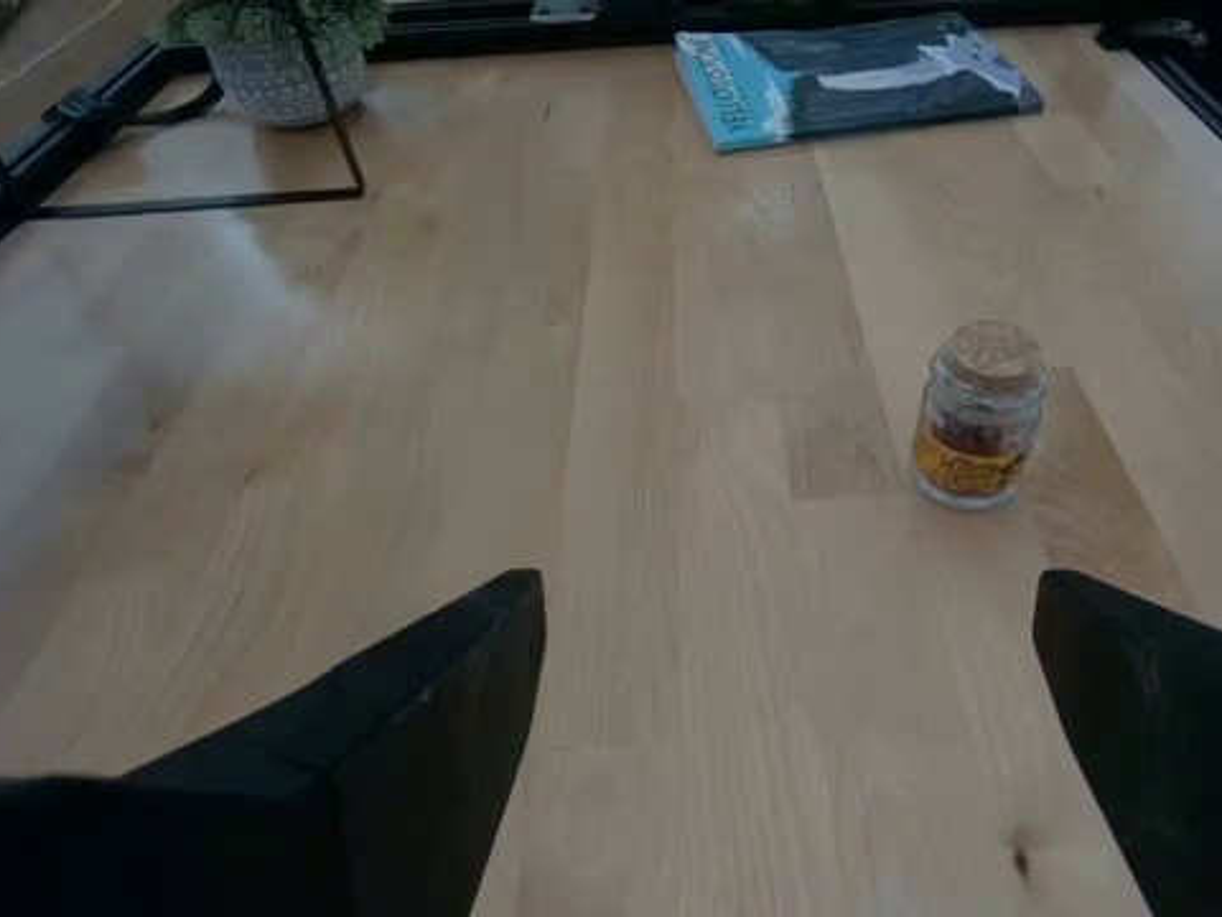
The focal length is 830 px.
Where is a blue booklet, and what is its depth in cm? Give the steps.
Position in the image: (782, 87)
Edges: (690, 93), (1013, 68)
Span in pixels = √((1013 - 690)² + (93 - 68)²) = 324 px
Actual span ≈ 21.5 cm
Depth = focal length × actual span / span in pixels = 830 × 21.5 / 324 = 55.1 cm
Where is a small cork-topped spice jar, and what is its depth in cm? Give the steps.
Position in the image: (986, 370)
Edges: (960, 509), (1000, 324)
Span in pixels = √((1000 - 960)² + (509 - 324)²) = 189 px
Actual span ≈ 6.5 cm
Depth = focal length × actual span / span in pixels = 830 × 6.5 / 189 = 28.5 cm
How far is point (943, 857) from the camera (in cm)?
21.3
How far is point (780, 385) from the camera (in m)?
0.346
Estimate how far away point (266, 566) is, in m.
0.289
